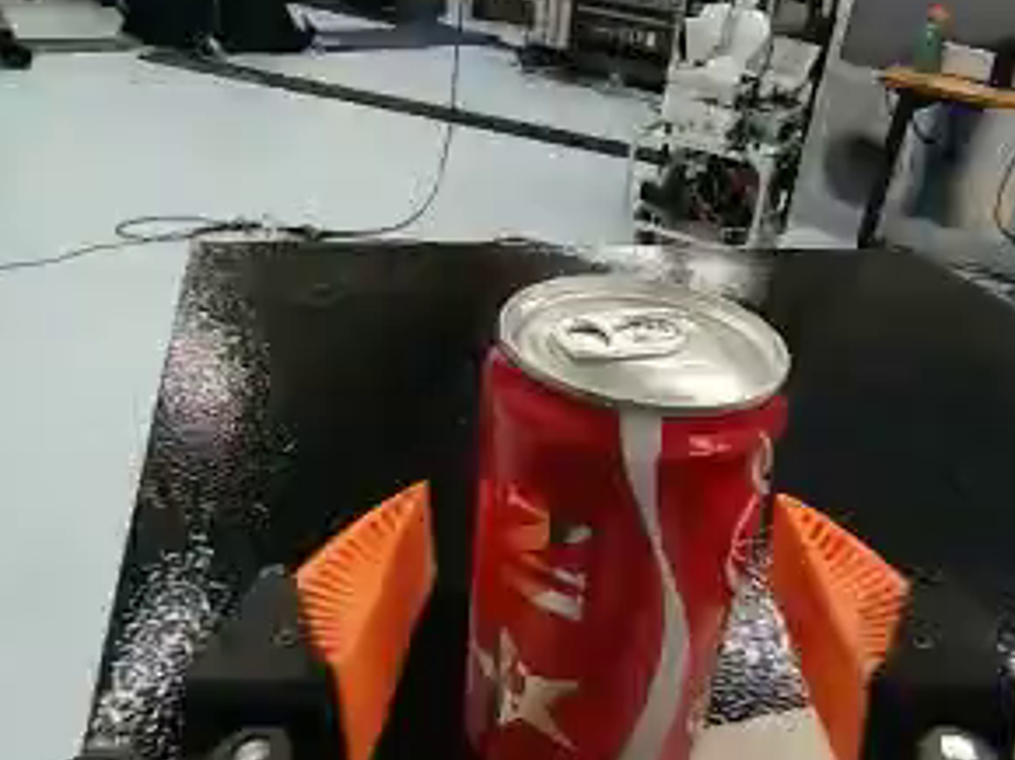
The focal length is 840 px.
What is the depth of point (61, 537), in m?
1.31
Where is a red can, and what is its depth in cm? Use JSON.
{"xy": [635, 411], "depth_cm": 13.4}
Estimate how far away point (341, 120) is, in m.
4.13
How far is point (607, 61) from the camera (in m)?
6.02
